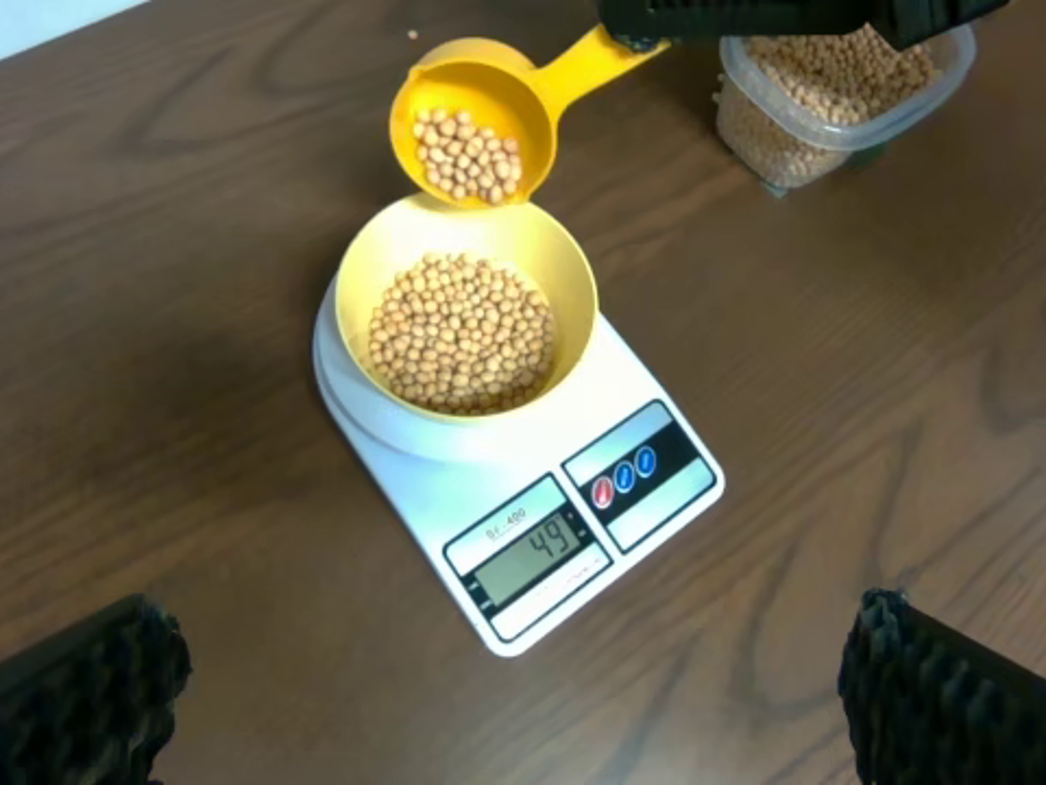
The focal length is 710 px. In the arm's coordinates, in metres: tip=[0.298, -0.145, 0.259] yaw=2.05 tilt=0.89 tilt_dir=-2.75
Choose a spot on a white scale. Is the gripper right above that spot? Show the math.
White scale: pixel (541, 498)
Spot straight below the gripper: (457, 695)
Gap right in the picture ≈ 0.037 m
Gap up in the picture ≈ 0.091 m
Picture right, in the arm's axes = (cos(yaw), sin(yaw)) = (cos(2.05), sin(2.05)) = (-0.461, 0.887)
Picture up, in the arm's axes = (-sin(yaw), cos(yaw)) = (-0.887, -0.461)
Move = gap right × picture right + gap up × picture up = 0.037 × (-0.461, 0.887) + 0.091 × (-0.887, -0.461) = (-0.098, -0.009) m
Target = tip + move = (0.298, -0.145) + (-0.098, -0.009) = (0.200, -0.154) m
Length of the move = √((-0.098)² + (-0.009)²) = 0.098 m
Lined up (within 0.02 m)? 0.098 ≥ 0.02, so no
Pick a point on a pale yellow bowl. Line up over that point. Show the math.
Pale yellow bowl: pixel (511, 236)
Spot straight below the gripper: (457, 695)
Gap right in the picture ≈ 0.015 m
Gap up in the picture ≈ 0.209 m
Picture right, in the arm's axes = (cos(yaw), sin(yaw)) = (cos(2.05), sin(2.05)) = (-0.461, 0.887)
Picture up, in the arm's axes = (-sin(yaw), cos(yaw)) = (-0.887, -0.461)
Move = gap right × picture right + gap up × picture up = 0.015 × (-0.461, 0.887) + 0.209 × (-0.887, -0.461) = (-0.192, -0.083) m
Target = tip + move = (0.298, -0.145) + (-0.192, -0.083) = (0.106, -0.228) m
Length of the move = √((-0.192)² + (-0.083)²) = 0.209 m
Already lined up (within 0.02 m)? 0.209 ≥ 0.02, so no
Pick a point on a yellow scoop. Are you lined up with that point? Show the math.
Yellow scoop: pixel (473, 75)
Spot straight below the gripper: (457, 695)
Gap right in the picture ≈ -0.007 m (measured in the arm's xy plane; from this camera angle, the point appears right of the landing spot)
Gap up in the picture ≈ 0.225 m
Picture right, in the arm's axes = (cos(yaw), sin(yaw)) = (cos(2.05), sin(2.05)) = (-0.461, 0.887)
Picture up, in the arm's axes = (-sin(yaw), cos(yaw)) = (-0.887, -0.461)
Move = gap right × picture right + gap up × picture up = -0.007 × (-0.461, 0.887) + 0.225 × (-0.887, -0.461) = (-0.196, -0.110) m
Target = tip + move = (0.298, -0.145) + (-0.196, -0.110) = (0.102, -0.255) m
Length of the move = √((-0.196)² + (-0.110)²) = 0.225 m
Lined up (within 0.02 m)? 0.225 ≥ 0.02, so no
